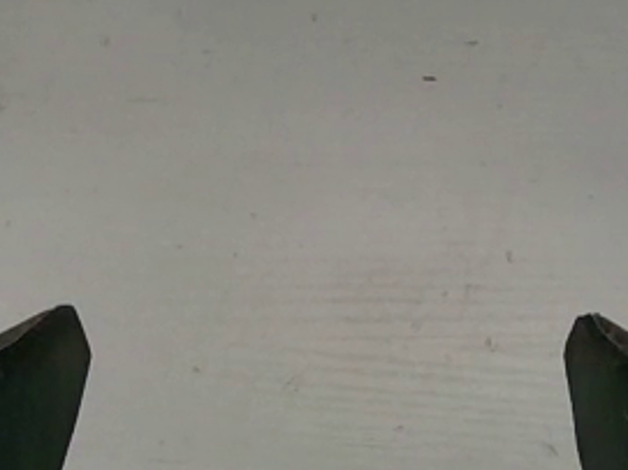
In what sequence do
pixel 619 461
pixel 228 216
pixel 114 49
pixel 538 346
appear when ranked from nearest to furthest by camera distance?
pixel 619 461, pixel 538 346, pixel 228 216, pixel 114 49

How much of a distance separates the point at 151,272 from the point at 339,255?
0.223 ft

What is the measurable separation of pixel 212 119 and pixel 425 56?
0.083m

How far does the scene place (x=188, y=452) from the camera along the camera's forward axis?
310 mm

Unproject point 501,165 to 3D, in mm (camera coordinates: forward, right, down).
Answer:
(322, 67, -25)

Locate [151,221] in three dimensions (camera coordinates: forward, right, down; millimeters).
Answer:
(335, -59, -5)

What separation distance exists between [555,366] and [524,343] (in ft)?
0.041

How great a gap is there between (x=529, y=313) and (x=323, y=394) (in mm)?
75

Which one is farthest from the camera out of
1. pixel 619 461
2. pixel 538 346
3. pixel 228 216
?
pixel 228 216

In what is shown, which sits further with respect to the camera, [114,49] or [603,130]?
[114,49]

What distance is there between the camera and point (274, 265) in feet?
1.063

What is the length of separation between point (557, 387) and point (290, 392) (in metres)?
0.089

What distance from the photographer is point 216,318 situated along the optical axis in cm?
32.2

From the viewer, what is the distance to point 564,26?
0.334 m

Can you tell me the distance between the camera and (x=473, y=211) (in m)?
0.319

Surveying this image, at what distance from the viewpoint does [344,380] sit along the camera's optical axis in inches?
12.16

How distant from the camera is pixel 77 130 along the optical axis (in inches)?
13.80

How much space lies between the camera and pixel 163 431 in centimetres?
31.3

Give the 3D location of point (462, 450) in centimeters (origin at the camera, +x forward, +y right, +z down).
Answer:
(29.6, 4.9, 7.1)

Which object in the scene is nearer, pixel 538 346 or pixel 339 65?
pixel 538 346

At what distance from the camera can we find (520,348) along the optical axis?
303 millimetres

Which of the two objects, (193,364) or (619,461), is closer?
(619,461)

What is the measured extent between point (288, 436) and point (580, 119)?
0.152m
